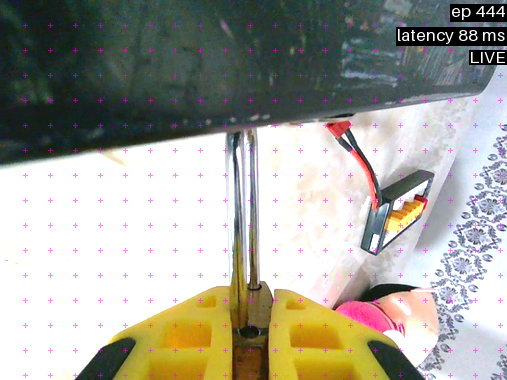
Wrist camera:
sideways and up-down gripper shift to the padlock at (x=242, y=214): 0.4 cm left and 3.5 cm up
